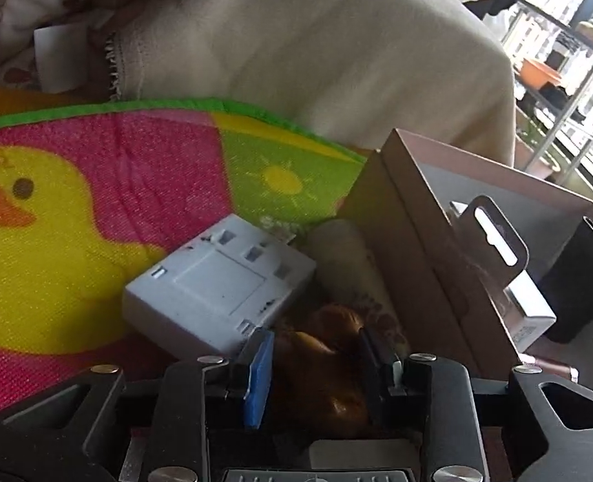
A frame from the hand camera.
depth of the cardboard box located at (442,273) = 18.9 cm.
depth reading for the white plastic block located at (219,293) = 18.1 cm.
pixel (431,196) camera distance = 20.6 cm.
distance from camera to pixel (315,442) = 14.5 cm.
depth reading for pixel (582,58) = 190.7 cm.
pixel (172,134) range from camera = 27.8 cm.
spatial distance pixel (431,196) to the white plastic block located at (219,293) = 10.0 cm.
